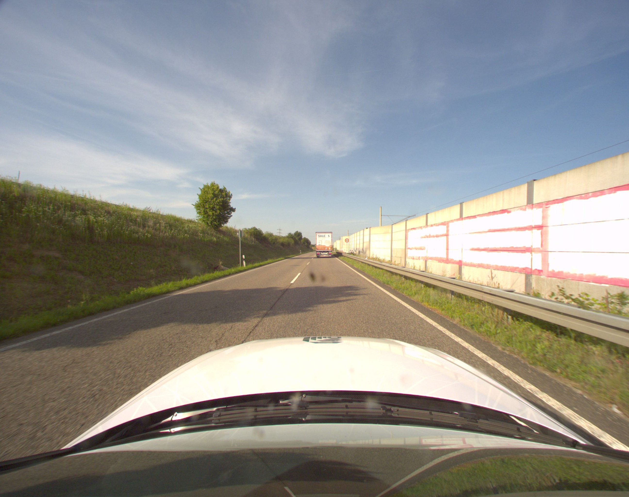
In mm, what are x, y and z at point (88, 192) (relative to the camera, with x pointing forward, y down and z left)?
(13472, -3065, 13183)

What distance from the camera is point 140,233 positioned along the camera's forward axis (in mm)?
14594

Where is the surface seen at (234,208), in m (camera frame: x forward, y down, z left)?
(31.66, -5.09, 11.40)

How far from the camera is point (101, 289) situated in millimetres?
8560

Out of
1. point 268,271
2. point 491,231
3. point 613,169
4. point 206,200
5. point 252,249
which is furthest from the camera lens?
point 252,249

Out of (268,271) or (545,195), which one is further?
(268,271)

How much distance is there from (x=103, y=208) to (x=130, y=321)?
14032 mm

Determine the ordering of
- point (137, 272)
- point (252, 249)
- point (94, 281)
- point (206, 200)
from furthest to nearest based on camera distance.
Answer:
point (252, 249), point (206, 200), point (137, 272), point (94, 281)

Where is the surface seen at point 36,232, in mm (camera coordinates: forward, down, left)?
(9362, -580, 11223)

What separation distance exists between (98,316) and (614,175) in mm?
14898

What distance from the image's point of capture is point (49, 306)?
6741 mm

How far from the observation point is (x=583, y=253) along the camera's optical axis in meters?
8.21

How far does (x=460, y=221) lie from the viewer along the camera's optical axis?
50.5 ft

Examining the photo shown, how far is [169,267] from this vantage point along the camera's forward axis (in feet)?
43.4

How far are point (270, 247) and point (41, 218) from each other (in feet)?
125

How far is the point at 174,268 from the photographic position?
1364 cm

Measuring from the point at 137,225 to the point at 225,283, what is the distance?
10.3 meters

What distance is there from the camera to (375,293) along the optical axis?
25.9 feet

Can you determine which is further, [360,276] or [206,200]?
[206,200]

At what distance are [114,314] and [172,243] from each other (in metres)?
12.6

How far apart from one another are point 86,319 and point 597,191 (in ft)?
49.1

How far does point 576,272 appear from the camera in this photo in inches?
332

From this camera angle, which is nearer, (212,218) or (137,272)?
(137,272)
